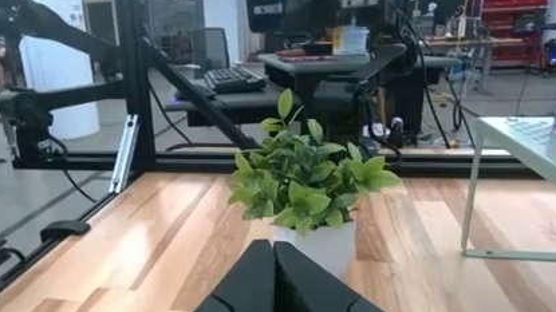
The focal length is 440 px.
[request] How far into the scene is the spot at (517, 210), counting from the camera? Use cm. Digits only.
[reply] 62.8
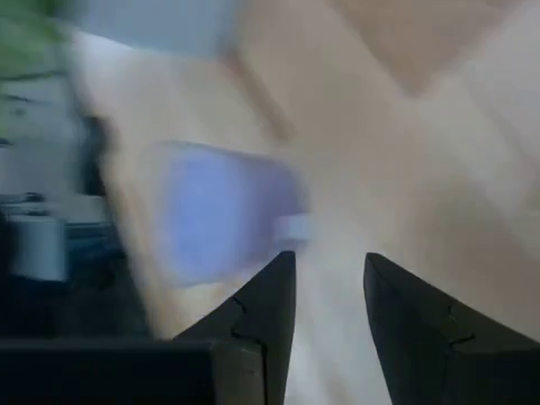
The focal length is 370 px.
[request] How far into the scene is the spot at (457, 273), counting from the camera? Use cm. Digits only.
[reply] 10.4
